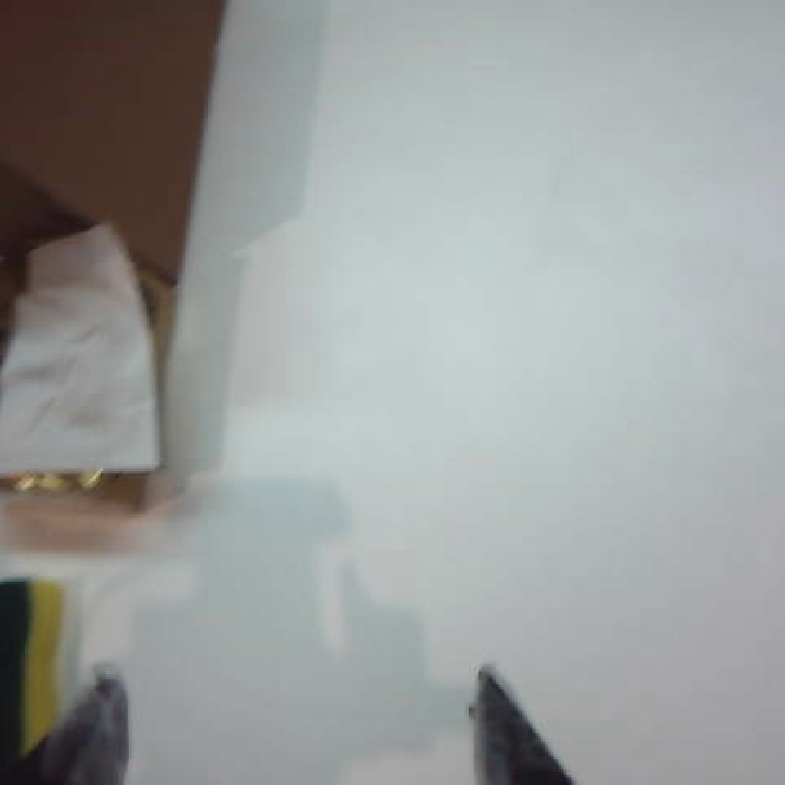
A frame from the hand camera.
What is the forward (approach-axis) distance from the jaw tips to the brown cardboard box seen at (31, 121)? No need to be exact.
roughly 12 inches
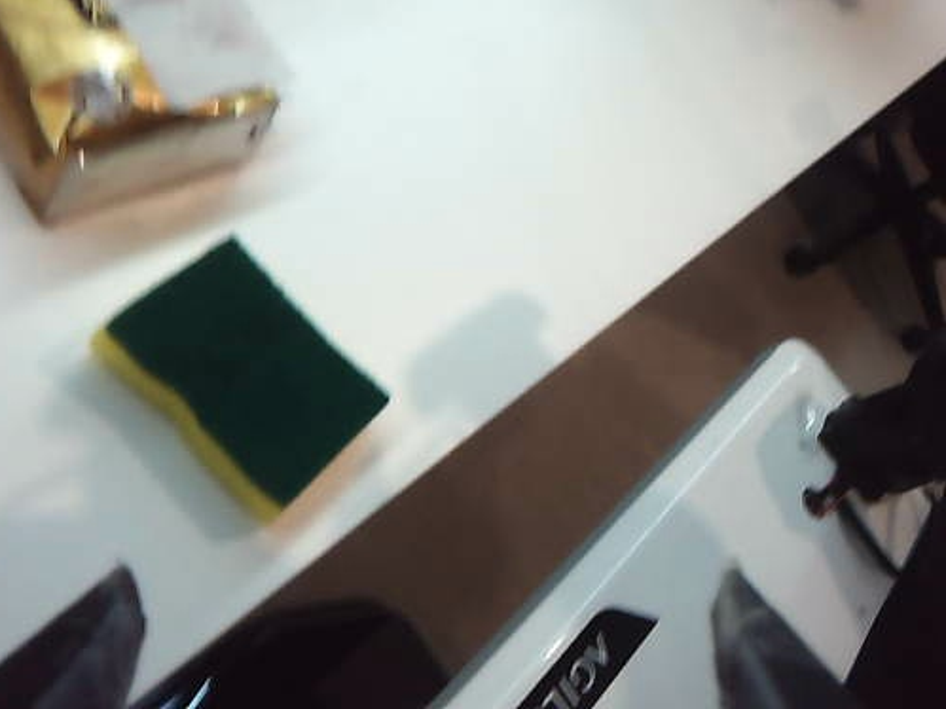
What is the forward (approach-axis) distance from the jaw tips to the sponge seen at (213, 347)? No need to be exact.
roughly 9 inches
